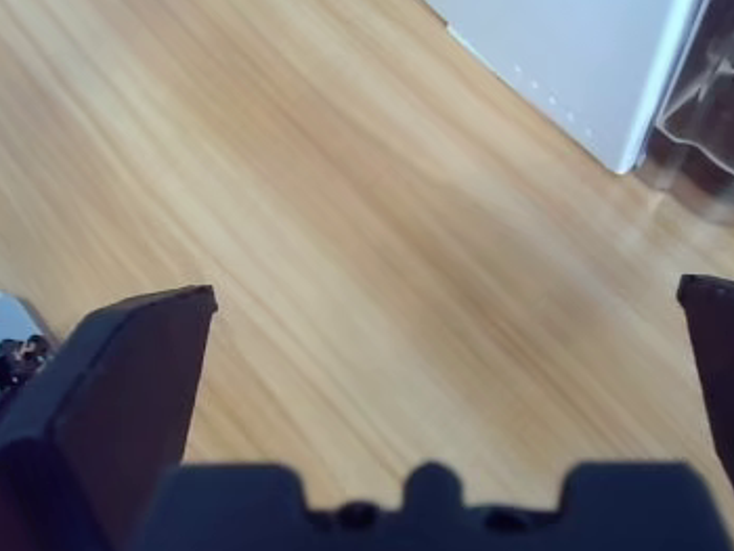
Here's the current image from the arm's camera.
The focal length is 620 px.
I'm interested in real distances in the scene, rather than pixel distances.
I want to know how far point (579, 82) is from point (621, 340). 11.8 cm
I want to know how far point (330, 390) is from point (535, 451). 10.5 cm
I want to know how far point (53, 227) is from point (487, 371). 25.9 cm
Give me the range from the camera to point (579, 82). 26.1 cm
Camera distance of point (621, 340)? 28.2 cm
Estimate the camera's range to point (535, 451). 28.1 cm
